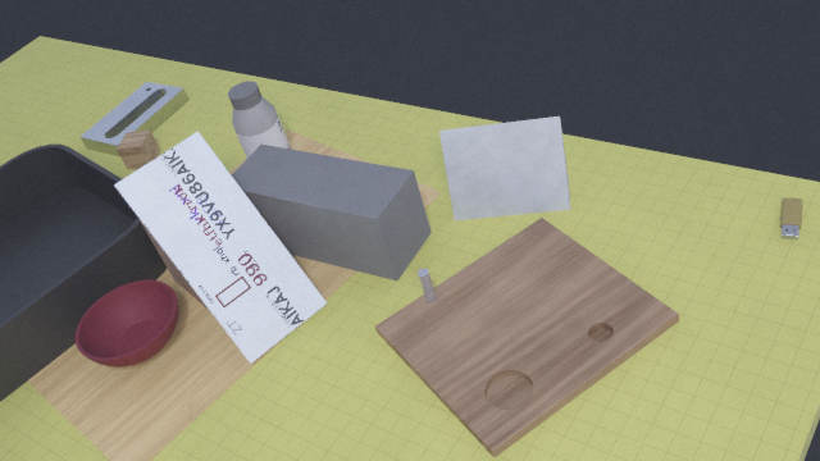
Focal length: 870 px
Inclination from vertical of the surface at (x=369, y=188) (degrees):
90
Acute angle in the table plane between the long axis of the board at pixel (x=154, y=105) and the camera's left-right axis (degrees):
59
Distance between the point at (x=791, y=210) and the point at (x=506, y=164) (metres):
0.228
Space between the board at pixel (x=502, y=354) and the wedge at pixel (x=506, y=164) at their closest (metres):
0.016
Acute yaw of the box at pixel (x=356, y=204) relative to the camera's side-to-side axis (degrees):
29
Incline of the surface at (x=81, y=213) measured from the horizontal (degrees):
0
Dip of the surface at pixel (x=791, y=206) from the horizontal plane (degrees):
1
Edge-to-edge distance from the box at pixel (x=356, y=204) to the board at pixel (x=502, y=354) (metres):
0.035
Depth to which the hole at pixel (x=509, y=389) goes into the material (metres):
0.006
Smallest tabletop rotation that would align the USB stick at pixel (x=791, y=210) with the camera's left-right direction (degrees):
70
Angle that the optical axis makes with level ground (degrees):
41
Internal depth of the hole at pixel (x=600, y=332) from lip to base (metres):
0.007
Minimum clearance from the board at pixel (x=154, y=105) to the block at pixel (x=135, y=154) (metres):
0.011
